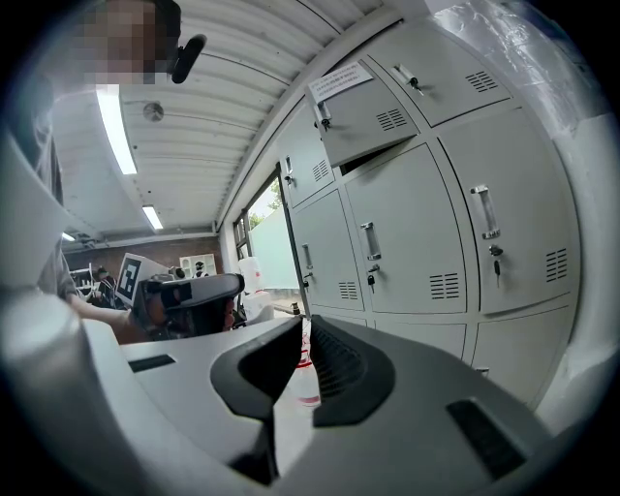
<question>Give me the range from the camera to the spot at (193, 187). Tell me briefly.</question>
<answer>The depth is 2.323 meters.</answer>
<question>I'm trying to figure out how much farther back the spot at (334, 206) is than the spot at (413, 293). Any idea? Tell me briefly.</question>
<answer>The spot at (334, 206) sits 0.168 meters further back.</answer>
<question>Guess how far the spot at (256, 296) is from the lens. Tell me briefly.</question>
<answer>Roughly 1.682 meters from the viewpoint.</answer>
<question>How far away from the viewer does the spot at (426, 163) sit? Tell me briefly.</question>
<answer>About 0.270 meters.</answer>
<question>Which is further into the scene, the spot at (442, 254) or the spot at (263, 188)? Tell me briefly.</question>
<answer>It's the spot at (263, 188).</answer>
<question>Tell me how far it is between the spot at (193, 187) and the spot at (334, 206). Tell me briefly.</question>
<answer>Around 3.167 meters, point to point.</answer>
